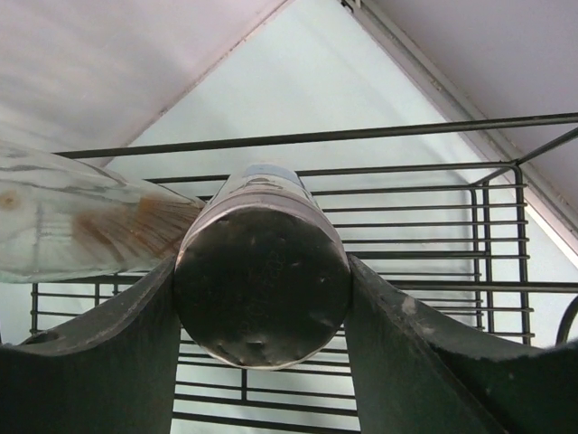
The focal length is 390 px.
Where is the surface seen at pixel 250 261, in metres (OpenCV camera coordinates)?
(-0.011, 0.013, 0.114)

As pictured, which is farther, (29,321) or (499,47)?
(29,321)

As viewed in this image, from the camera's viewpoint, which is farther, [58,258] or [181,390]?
[181,390]

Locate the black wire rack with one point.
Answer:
[422, 227]

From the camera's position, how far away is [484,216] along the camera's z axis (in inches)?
16.56

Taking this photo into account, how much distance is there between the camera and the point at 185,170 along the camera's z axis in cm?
48.9

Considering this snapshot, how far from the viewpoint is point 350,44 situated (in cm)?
46.6

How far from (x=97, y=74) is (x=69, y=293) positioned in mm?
293

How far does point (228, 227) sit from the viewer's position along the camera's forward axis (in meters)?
0.113

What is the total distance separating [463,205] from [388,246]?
0.293 feet

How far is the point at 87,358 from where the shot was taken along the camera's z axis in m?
0.058

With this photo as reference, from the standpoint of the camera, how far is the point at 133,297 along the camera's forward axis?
96mm

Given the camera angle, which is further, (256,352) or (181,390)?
(181,390)

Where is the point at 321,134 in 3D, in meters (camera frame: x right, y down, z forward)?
(0.018, -0.047, 0.221)

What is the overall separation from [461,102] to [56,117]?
0.456 meters

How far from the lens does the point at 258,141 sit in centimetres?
22.9

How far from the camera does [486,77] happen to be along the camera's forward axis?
412 mm

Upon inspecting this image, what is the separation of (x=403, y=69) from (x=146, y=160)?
334 millimetres

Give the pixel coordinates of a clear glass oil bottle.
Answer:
(16, 218)
